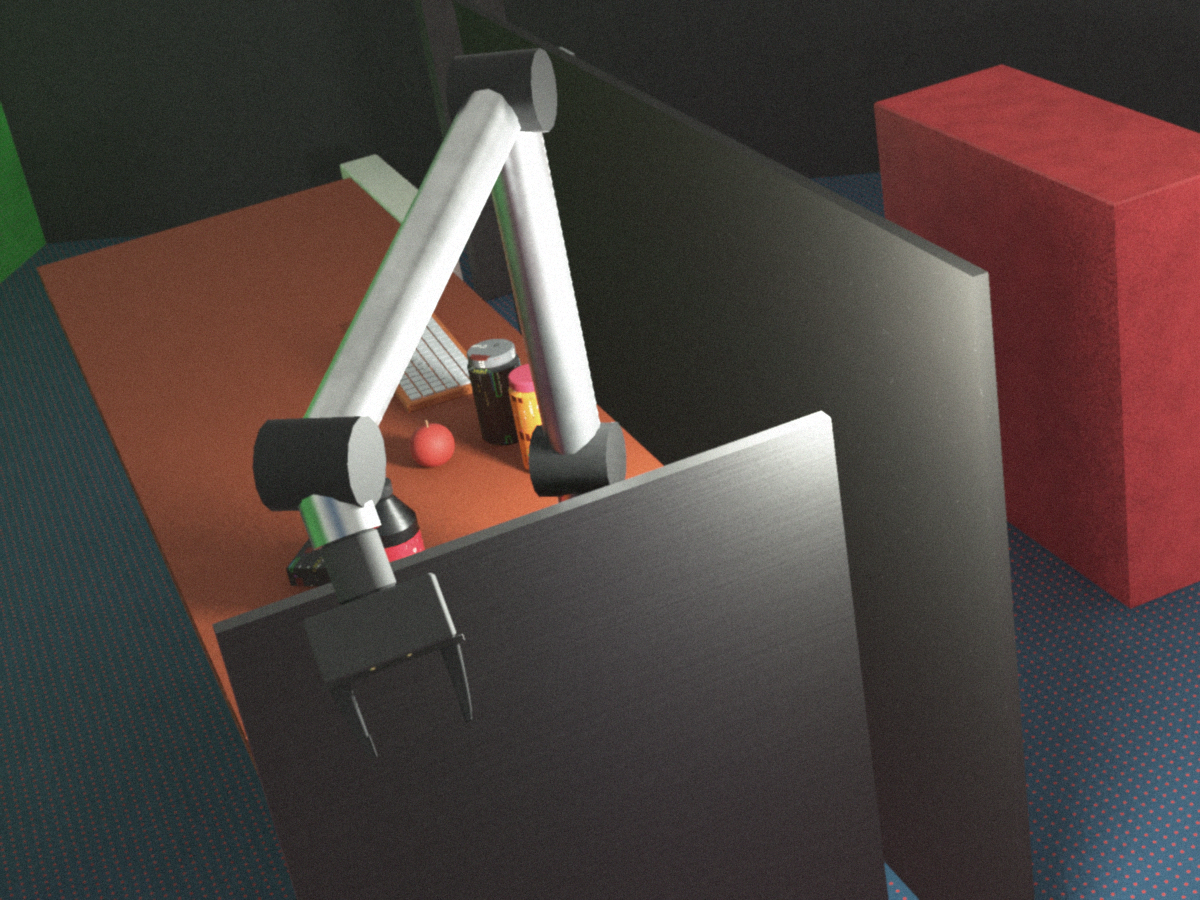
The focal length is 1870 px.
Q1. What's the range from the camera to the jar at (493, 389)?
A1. 2.55 metres

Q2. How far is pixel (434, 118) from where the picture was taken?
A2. 5.98 metres

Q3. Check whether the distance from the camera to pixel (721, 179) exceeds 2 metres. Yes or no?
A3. yes

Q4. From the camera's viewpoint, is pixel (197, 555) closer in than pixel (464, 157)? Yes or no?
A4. no

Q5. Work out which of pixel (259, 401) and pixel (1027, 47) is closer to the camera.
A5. pixel (259, 401)

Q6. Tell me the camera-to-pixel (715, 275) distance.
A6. 2.88 metres

